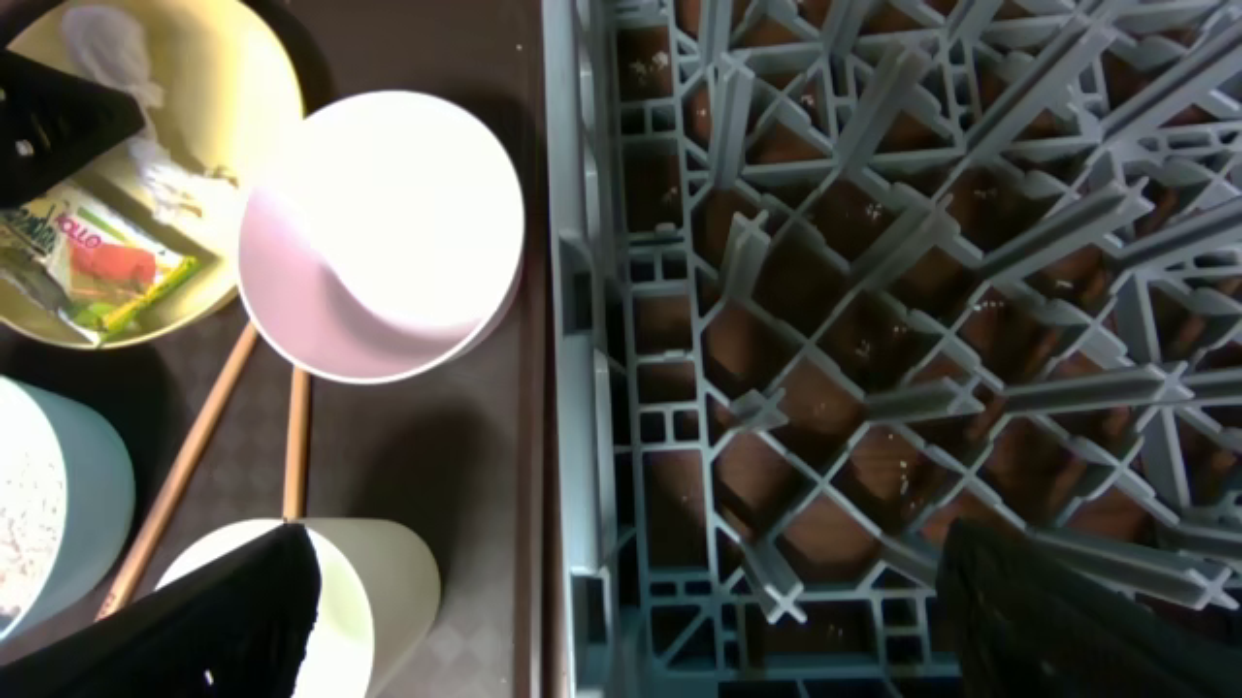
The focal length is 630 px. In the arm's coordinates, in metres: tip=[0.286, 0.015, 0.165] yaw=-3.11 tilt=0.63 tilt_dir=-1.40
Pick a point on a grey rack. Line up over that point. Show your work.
Grey rack: pixel (876, 291)
Spot straight below the gripper: (659, 510)
Gap right in the picture ~ 0.089 m
Gap up in the picture ~ 0.086 m
Picture right, in the arm's axes = (cos(yaw), sin(yaw)) = (cos(-3.11), sin(-3.11)) = (-1.000, -0.032)
Picture up, in the arm's axes = (-sin(yaw), cos(yaw)) = (0.032, -1.000)
Move = gap right * picture right + gap up * picture up = 0.089 * (-1.000, -0.032) + 0.086 * (0.032, -1.000) = (-0.086, -0.089) m
New position = tip + move = (0.286, 0.015) + (-0.086, -0.089) = (0.200, -0.074) m
Length of the move = sqrt((-0.086)**2 + (-0.089)**2) = 0.124 m
Lined up before moving (within 0.02 m)? 0.124 >= 0.02, so no
